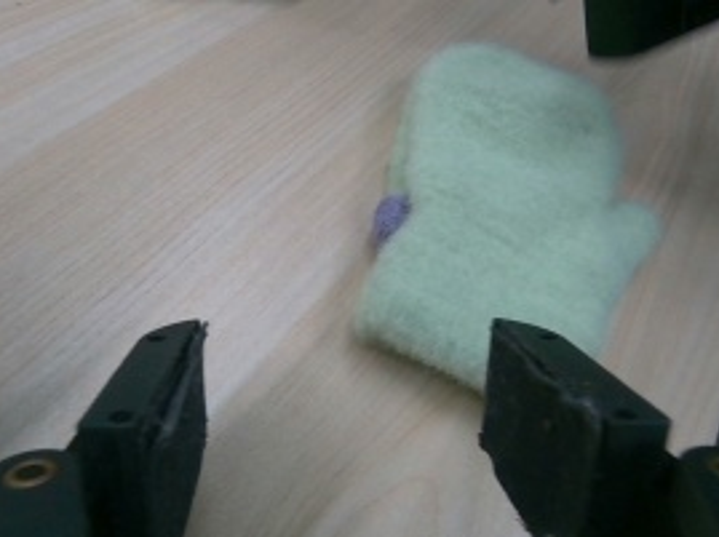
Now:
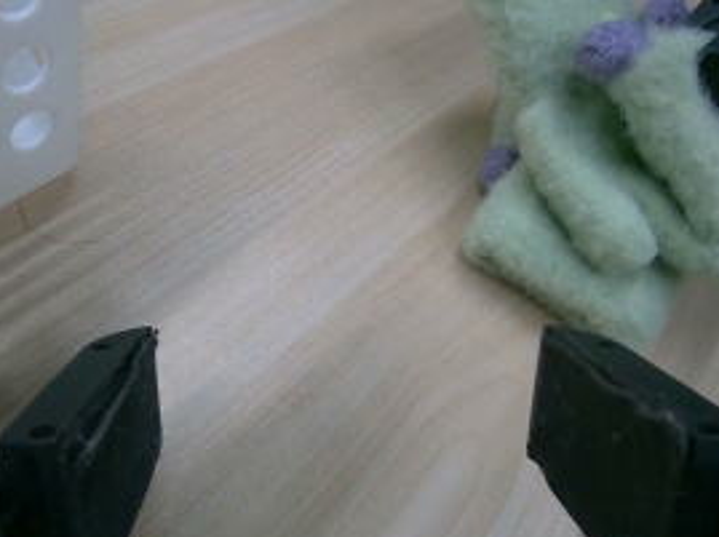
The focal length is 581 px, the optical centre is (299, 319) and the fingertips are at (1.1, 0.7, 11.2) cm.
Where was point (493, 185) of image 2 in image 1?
[384, 244]
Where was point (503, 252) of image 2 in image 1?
[390, 335]
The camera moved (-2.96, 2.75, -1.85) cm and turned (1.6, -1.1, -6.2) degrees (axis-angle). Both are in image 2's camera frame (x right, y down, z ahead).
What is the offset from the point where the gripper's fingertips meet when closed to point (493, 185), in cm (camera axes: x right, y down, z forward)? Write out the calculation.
Match in image 1: (384, 244)
Lens distortion: small
Corrected for the turn = (384, 244) rotated by (-1.6, 1.1, 6.2) degrees = (402, 270)
Parallax in x = 402 - 493 = -91 px
Pixels from centre = 402 - 299 = 103 px
Depth = (focal length · move right - pixels from centre · move ahead) / parallax = (581 · (-2.96) - 103 · (-1.85)) / (-91) = (-1719.76 - (-190.55)) / (-91) = -1529.21 / (-91) = 16.8 cm
Right of the camera = (x - centre x) · depth / focal length = (493 - 299) · 16.8 / 581 = 5.6 cm
Down from the camera = (y - centre y) · depth / focal length = (185 - 319) · 16.8 / 581 = -3.9 cm
Offset = (right, down, depth) - fingertips = (5.6, -3.9, 16.8) - (1.1, 0.7, 11.2) = (4.5, -4.6, 5.6) cm
Between the fingers? no
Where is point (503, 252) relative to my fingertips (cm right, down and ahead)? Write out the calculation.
Match in image 1: (390, 335)
Lens distortion: small
Corrected for the turn = (390, 335) rotated by (-1.6, 1.1, 6.2) degrees = (398, 362)
Parallax in y = 362 - 252 = 110 px
Pixels from centre = 362 - 319 = 43 px
Depth = (focal length · move down - pixels from centre · move ahead) / parallax = (581 · 2.75 - 43 · (-1.85)) / 110 = (1597.75 - (-79.55)) / 110 = 1677.3 / 110 = 15.2 cm
Right of the camera = (x - centre x) · depth / focal length = (503 - 299) · 15.2 / 581 = 5.3 cm
Down from the camera = (y - centre y) · depth / focal length = (252 - 319) · 15.2 / 581 = -1.8 cm
Offset = (right, down, depth) - fingertips = (5.3, -1.8, 15.2) - (1.1, 0.7, 11.2) = (4.2, -2.5, 4.0) cm
Between the fingers? no
